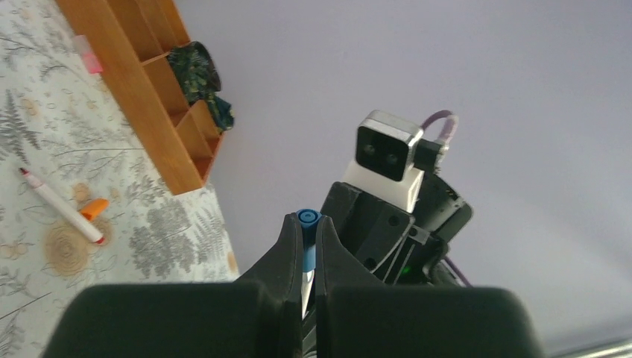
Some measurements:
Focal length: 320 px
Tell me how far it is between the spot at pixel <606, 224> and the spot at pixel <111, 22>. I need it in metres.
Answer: 0.95 m
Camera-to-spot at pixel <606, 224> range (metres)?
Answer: 0.69 m
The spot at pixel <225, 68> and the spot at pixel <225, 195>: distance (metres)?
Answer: 0.28 m
